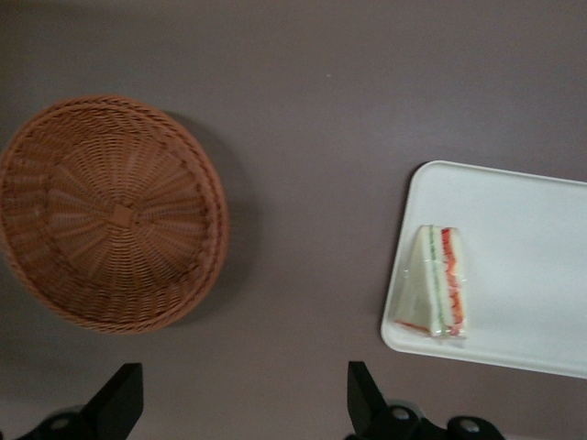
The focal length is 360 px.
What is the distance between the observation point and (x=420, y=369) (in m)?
0.510

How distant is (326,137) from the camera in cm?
45.8

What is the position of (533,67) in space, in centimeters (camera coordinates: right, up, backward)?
(29.1, 19.3, -43.4)

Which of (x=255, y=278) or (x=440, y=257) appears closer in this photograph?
(x=440, y=257)

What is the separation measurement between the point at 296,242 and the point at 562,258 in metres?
0.356

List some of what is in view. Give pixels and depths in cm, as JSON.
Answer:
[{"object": "wedge", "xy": [435, 285], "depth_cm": 42.0}]

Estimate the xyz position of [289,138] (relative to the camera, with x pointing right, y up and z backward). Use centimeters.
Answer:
(-0.9, 11.1, -45.9)

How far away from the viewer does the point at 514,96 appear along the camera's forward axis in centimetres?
44.1

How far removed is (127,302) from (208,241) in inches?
5.66

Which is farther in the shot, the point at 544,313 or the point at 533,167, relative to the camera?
the point at 544,313

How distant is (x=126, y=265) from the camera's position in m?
0.480

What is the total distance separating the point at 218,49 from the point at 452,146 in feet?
1.050

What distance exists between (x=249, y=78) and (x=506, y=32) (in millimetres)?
318

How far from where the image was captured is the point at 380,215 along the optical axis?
47.4 cm

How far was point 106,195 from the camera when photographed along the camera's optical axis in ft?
1.507

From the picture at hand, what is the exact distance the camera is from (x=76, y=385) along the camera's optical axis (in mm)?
531

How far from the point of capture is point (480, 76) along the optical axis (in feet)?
1.438
